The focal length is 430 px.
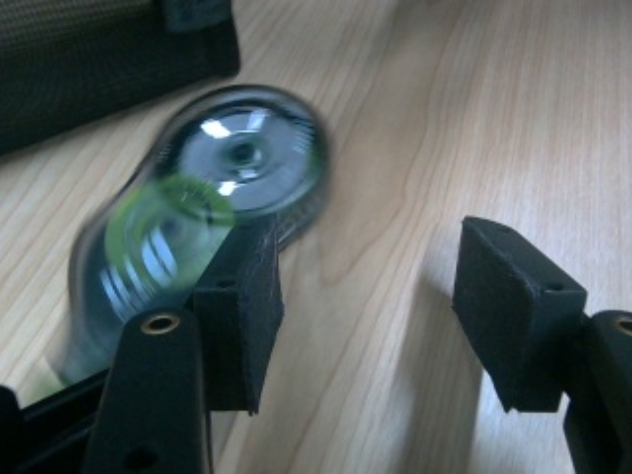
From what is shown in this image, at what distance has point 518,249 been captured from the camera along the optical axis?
0.073 meters

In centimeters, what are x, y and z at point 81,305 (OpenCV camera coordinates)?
(-4.7, 1.4, 8.7)

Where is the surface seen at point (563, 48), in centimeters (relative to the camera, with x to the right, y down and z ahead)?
(9.2, -7.0, 15.4)

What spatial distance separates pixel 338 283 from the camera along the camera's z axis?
0.110m

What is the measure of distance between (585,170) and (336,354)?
9.4 centimetres

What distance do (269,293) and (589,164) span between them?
107 millimetres

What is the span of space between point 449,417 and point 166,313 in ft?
0.214

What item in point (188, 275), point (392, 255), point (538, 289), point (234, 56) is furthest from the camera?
point (234, 56)

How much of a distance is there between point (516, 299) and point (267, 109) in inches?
3.45

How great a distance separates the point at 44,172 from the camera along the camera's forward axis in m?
0.130

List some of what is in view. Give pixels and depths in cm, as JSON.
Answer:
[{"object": "green wheel", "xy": [216, 186], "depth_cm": 10.0}]

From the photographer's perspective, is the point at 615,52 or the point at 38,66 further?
the point at 615,52

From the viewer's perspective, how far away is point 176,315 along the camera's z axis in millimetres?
70

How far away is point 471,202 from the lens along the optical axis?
0.400ft

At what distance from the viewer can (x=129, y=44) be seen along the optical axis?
0.128 metres

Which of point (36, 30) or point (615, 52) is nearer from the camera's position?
point (36, 30)

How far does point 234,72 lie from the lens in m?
0.147

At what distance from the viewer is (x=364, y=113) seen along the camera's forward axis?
14.0cm
